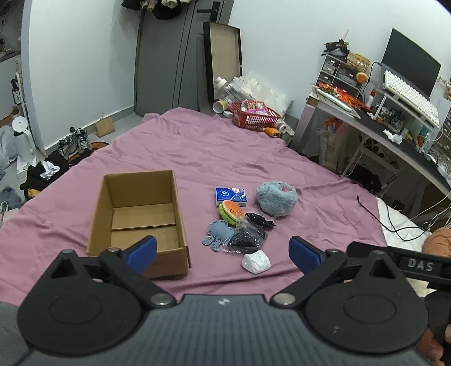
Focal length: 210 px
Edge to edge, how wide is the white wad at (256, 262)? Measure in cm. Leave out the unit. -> 5
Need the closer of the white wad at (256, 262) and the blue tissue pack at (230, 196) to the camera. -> white wad
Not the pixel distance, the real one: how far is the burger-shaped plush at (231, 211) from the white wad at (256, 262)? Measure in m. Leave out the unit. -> 0.12
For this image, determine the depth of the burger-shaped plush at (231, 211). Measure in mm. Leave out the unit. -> 437
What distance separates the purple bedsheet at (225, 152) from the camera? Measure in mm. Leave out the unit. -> 656
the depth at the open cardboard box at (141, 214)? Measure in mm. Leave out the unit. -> 432
